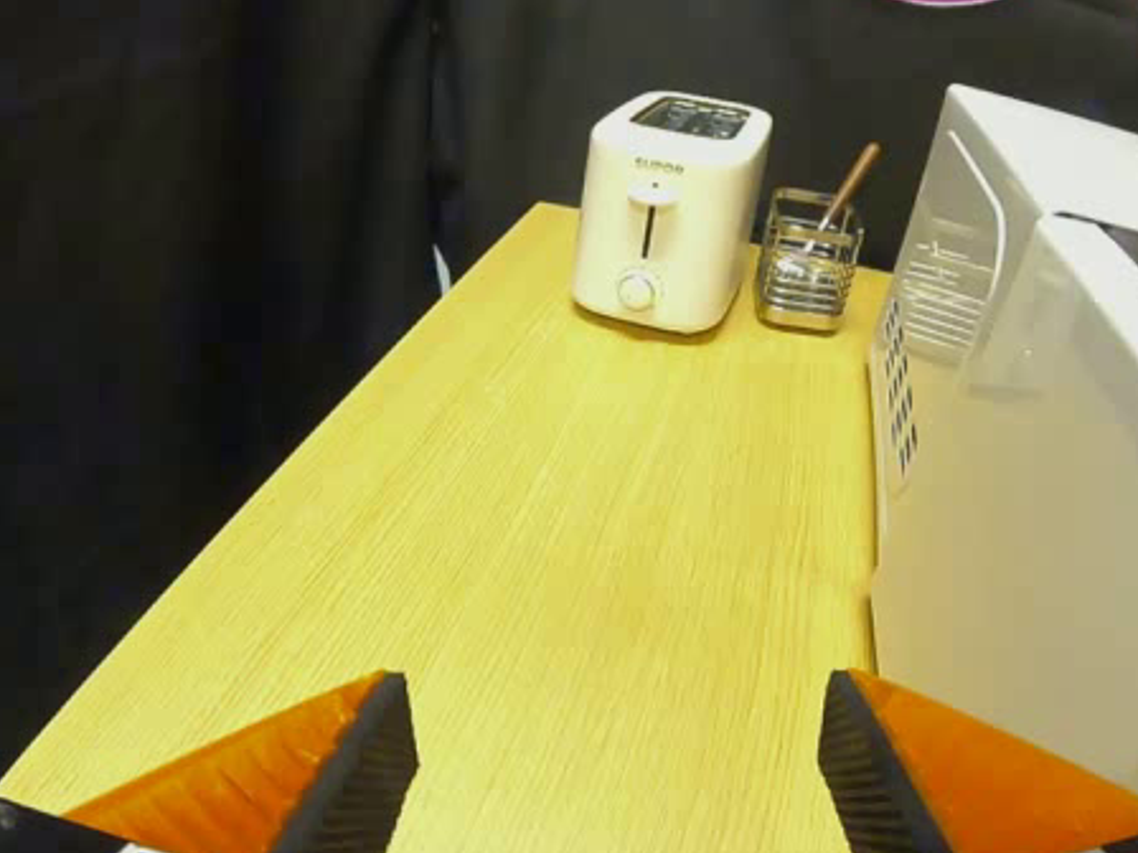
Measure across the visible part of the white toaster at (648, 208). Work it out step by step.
Real size ~ 12.5 cm
Edges: (581, 197), (751, 227)
Apparent size = sqrt((751 - 581)**2 + (227 - 197)**2) = 173 px
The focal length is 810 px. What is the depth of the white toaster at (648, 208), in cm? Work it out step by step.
Distance from the camera = focal length * real size / apparent size = 810 * 12.5 / 173 = 58.5 cm
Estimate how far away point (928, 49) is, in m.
0.682
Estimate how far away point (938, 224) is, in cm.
45.6
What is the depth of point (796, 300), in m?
0.643
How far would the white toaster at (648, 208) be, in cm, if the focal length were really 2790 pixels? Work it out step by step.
Distance from the camera = focal length * real size / apparent size = 2790 * 12.5 / 173 = 201.6 cm
